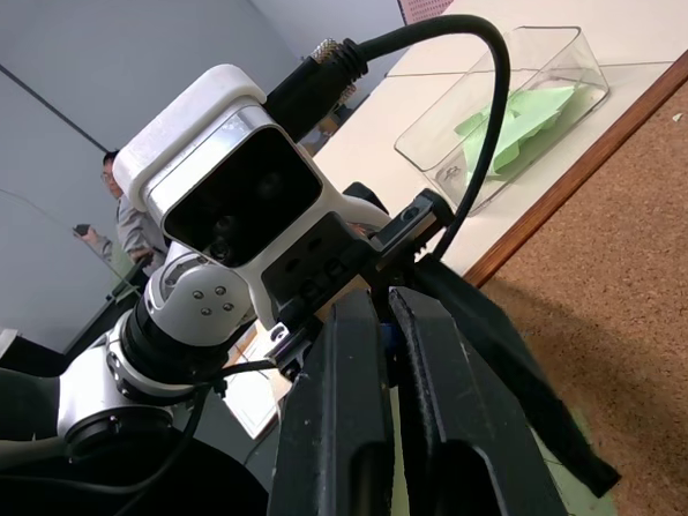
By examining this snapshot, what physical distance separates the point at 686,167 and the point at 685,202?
0.025 m

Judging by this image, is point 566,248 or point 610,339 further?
point 566,248

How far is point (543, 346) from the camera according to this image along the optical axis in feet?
0.753

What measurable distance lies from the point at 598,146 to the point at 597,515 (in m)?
0.217

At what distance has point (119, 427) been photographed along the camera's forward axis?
27.3 centimetres

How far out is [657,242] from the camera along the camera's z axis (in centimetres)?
22.2

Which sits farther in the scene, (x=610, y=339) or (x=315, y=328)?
(x=610, y=339)

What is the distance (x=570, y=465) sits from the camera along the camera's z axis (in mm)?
108

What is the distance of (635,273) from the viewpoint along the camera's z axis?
22.1 cm

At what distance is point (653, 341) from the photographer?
0.195 meters

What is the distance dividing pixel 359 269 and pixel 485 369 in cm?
7.7

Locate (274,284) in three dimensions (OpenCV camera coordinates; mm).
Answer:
(-23, 9, 153)

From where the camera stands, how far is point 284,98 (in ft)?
0.417

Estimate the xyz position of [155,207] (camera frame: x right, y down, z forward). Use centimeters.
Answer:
(-4.9, -1.3, 11.7)

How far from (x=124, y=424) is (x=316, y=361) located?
0.255 metres

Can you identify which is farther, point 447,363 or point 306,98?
point 306,98

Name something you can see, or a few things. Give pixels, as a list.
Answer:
- person (124, 210)

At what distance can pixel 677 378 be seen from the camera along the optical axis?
0.591 ft
